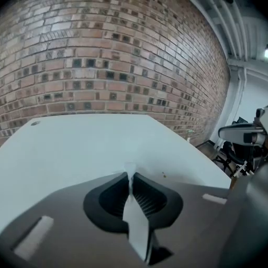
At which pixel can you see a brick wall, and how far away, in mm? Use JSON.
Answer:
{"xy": [99, 62], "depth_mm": 312}

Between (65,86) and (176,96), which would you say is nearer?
(65,86)

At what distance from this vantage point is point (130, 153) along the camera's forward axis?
213mm

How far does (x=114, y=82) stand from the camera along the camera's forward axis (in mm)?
404

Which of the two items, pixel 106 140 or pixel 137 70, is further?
pixel 137 70

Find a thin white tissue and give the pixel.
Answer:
[130,169]

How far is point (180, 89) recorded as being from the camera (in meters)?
0.626

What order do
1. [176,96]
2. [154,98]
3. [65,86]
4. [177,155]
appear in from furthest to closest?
[176,96] > [154,98] > [65,86] > [177,155]

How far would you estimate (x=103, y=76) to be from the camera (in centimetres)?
36.1

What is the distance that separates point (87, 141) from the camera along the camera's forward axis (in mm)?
220

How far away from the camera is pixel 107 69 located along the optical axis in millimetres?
352

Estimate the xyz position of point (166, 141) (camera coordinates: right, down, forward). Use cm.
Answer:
(12.9, 3.0, 29.9)

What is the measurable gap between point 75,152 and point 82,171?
0.213ft

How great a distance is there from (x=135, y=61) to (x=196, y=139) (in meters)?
1.754

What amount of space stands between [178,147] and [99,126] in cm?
32.5

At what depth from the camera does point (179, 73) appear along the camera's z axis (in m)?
0.533

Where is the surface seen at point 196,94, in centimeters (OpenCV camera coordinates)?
(75.4, -47.5, 75.2)

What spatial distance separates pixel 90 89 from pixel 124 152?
1.313 feet

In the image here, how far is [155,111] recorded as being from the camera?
63.7 centimetres
